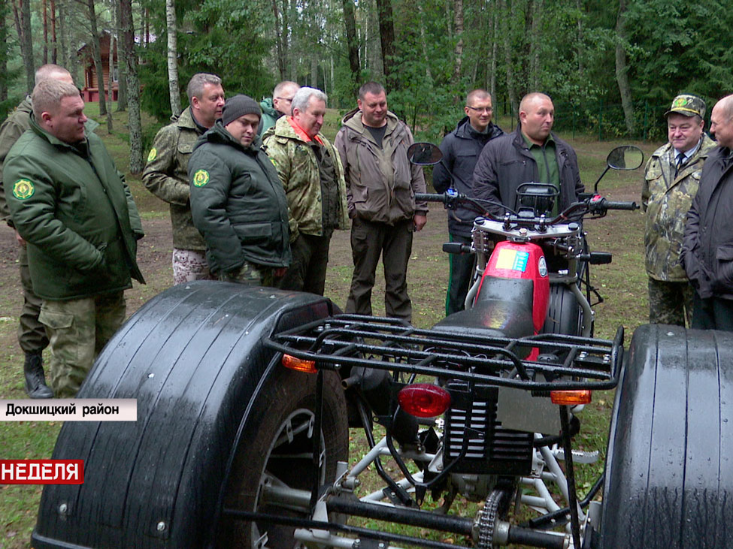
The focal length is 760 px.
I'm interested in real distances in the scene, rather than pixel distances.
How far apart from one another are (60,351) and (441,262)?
6508 mm

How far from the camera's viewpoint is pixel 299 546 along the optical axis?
104 inches

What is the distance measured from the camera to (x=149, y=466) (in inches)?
81.8

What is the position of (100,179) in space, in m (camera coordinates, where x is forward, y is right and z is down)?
(4.24, -1.45, -0.52)

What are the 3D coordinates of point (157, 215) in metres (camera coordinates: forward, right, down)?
(14.55, -3.92, -1.10)

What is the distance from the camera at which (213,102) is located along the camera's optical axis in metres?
5.23

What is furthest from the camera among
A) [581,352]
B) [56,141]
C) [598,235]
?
[598,235]

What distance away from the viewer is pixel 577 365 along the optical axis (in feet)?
6.97

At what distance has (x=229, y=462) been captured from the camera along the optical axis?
2.16m

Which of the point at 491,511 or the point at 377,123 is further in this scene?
the point at 377,123

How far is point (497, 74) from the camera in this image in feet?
95.5

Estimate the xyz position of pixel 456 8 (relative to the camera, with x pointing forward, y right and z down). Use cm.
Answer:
(1622, 193, -569)

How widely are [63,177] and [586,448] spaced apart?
3.15 meters

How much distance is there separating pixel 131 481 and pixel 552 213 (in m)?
3.72

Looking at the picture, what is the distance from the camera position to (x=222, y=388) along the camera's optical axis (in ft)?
7.07

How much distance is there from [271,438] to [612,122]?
101 feet

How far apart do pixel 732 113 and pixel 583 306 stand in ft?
4.49

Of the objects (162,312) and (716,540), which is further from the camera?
(162,312)

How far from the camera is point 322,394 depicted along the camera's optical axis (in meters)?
2.63

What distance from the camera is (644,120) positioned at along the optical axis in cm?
2950

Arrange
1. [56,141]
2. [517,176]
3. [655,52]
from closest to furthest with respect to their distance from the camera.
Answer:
[56,141] < [517,176] < [655,52]

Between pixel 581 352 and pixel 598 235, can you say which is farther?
pixel 598 235

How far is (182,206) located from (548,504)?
333 centimetres
